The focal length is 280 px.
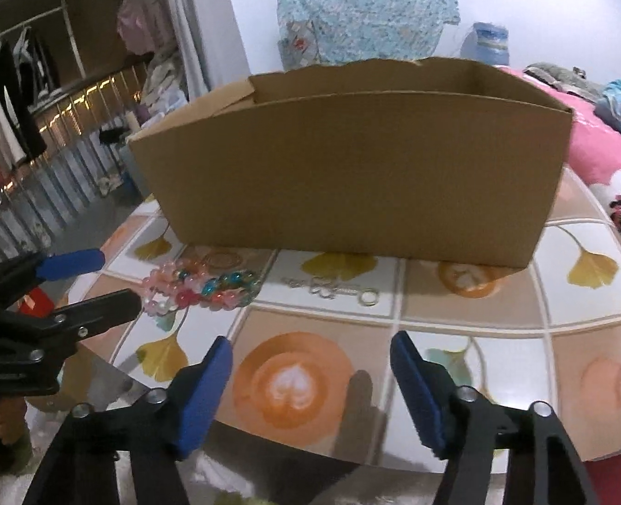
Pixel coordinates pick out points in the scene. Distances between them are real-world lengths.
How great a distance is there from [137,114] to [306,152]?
1853 millimetres

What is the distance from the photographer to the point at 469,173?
12.8cm

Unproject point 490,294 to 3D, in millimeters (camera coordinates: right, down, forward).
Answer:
(113, 25, 151)

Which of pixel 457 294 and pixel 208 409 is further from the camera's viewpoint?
pixel 457 294

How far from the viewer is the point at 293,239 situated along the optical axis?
0.21 m

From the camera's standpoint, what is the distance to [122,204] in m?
1.66

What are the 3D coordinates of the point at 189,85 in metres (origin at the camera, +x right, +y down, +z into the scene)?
(-0.816, -1.151, 1.567)

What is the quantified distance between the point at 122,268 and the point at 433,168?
0.29 m

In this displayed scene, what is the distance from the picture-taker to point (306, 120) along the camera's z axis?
13.5 centimetres

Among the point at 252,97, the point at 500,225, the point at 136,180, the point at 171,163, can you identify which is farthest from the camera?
the point at 136,180

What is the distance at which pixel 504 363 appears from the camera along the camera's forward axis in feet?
0.39

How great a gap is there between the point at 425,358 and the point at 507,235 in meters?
0.09

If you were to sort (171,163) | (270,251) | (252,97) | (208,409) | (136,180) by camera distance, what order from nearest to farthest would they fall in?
(208,409) → (171,163) → (270,251) → (252,97) → (136,180)

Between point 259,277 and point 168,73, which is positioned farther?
point 168,73

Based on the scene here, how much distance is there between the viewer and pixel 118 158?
7.005 feet

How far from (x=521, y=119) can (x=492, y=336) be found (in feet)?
0.38

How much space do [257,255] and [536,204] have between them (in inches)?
7.86

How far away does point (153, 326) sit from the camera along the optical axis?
18.7 cm

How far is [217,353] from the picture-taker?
0.323 ft

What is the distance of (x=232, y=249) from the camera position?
0.23 metres

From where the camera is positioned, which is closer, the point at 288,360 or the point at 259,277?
the point at 288,360

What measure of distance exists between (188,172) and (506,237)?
8.58 inches

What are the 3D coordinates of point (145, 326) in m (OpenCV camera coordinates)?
(-0.128, 0.056, 0.188)
